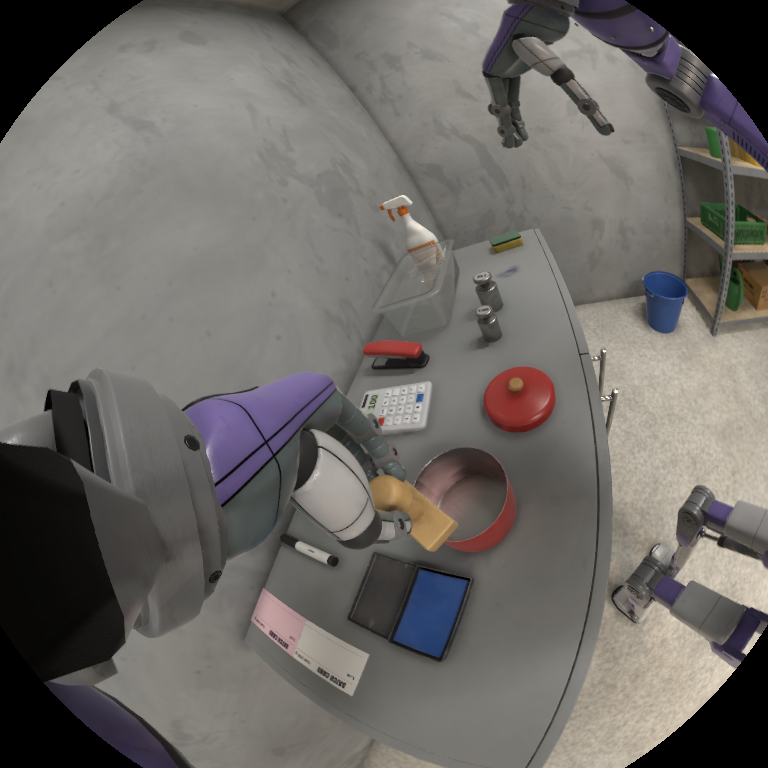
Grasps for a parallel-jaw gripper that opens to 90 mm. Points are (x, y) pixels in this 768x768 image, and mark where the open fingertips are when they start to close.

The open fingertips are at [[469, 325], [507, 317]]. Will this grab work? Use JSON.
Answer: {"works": true}

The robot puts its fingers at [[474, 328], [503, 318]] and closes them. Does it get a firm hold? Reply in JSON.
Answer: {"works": true}

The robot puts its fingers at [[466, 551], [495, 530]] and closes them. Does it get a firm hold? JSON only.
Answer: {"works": false, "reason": "finger_hits_object"}

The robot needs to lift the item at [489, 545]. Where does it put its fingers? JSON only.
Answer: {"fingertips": [[485, 523], [505, 541]]}

